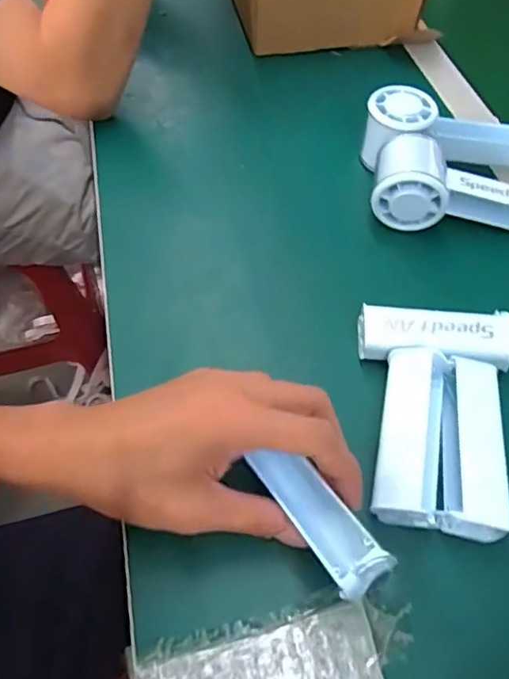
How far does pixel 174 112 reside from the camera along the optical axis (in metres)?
0.520

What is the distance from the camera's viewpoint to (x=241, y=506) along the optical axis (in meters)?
0.288

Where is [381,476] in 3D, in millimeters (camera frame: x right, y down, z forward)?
(71, 75, 318)

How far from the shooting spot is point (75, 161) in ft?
2.519

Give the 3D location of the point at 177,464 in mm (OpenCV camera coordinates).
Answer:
(-36, 58, 270)

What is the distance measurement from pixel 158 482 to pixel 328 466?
8.3 centimetres

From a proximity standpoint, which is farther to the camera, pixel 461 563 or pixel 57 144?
pixel 57 144

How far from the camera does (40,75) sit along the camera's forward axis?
44.6cm

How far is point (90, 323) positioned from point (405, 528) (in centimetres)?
93.8

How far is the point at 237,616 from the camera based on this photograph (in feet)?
1.003

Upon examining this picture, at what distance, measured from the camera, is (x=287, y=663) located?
29.0cm

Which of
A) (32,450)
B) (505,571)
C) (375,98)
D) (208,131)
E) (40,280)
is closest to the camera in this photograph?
(32,450)

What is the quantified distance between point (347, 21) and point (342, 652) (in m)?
0.554

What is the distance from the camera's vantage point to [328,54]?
578 millimetres

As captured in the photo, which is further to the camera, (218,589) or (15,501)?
(15,501)

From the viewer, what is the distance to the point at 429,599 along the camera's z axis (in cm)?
31.0

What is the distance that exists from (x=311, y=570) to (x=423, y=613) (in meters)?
0.062

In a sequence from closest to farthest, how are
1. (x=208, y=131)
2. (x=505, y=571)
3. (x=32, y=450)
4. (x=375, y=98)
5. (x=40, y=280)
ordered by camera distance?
(x=32, y=450) → (x=505, y=571) → (x=375, y=98) → (x=208, y=131) → (x=40, y=280)

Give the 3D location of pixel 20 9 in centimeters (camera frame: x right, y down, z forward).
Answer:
(-18.4, -26.0, 41.5)

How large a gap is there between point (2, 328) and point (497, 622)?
1.174 meters

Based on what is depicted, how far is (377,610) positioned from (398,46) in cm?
56.6

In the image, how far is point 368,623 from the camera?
30.2 cm
